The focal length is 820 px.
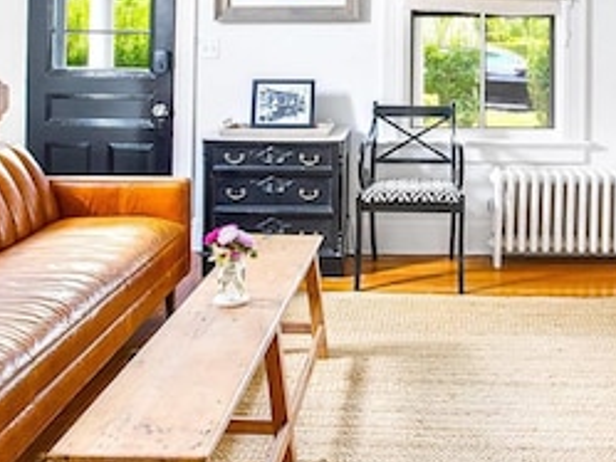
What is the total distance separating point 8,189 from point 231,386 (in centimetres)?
204

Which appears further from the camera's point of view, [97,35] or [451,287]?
[97,35]

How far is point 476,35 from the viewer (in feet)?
15.8

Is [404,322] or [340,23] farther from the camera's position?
[340,23]

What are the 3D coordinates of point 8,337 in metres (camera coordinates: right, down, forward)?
(-0.78, 0.27, 2.37)

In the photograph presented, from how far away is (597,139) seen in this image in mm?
4715

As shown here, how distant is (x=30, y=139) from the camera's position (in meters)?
5.26

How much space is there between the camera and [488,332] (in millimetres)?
3579

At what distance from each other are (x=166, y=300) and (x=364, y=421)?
1.45 m

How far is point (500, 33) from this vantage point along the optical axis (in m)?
4.78

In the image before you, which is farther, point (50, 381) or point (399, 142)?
point (399, 142)

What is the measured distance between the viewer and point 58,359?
249 centimetres

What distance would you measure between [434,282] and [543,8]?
1.76 metres

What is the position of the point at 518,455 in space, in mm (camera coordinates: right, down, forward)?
(648, 682, 2495)

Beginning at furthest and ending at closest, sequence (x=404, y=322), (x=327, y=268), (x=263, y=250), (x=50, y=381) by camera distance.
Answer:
(x=327, y=268) → (x=404, y=322) → (x=263, y=250) → (x=50, y=381)

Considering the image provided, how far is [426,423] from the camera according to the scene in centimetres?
273

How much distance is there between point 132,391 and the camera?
1897mm

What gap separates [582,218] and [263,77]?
2.07 m

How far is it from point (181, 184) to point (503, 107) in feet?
6.81

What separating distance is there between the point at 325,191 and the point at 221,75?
111 centimetres

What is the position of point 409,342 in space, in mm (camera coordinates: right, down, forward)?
(441, 465, 3486)

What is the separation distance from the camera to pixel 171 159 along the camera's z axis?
16.9 ft

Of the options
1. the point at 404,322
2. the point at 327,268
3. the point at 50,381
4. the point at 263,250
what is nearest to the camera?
the point at 50,381
